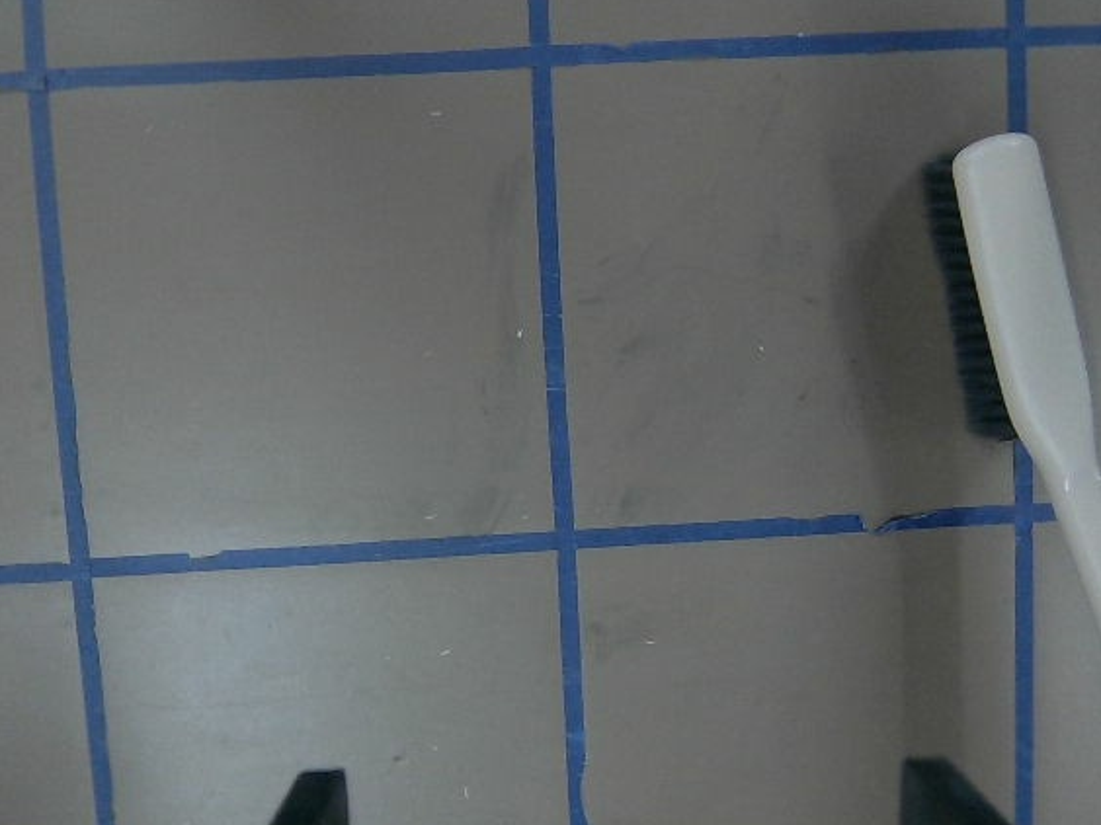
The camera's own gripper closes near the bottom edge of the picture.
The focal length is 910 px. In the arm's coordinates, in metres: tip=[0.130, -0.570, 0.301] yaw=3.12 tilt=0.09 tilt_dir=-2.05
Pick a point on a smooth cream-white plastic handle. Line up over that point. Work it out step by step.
Smooth cream-white plastic handle: at (1000, 178)
Spot straight below the gripper: (557, 558)
Gap right in the picture ~ 0.201 m
Gap up in the picture ~ 0.172 m
Picture right, in the arm's axes = (cos(yaw), sin(yaw)) = (cos(3.12), sin(3.12)) = (-1.000, 0.022)
Picture up, in the arm's axes = (-sin(yaw), cos(yaw)) = (-0.022, -1.000)
Move = gap right * picture right + gap up * picture up = 0.201 * (-1.000, 0.022) + 0.172 * (-0.022, -1.000) = (-0.205, -0.168) m
Target = tip + move = (0.130, -0.570) + (-0.205, -0.168) = (-0.075, -0.738) m
Length of the move = sqrt((-0.205)**2 + (-0.168)**2) = 0.265 m
Lined up to begin with (within 0.02 m)? 0.265 >= 0.02, so no
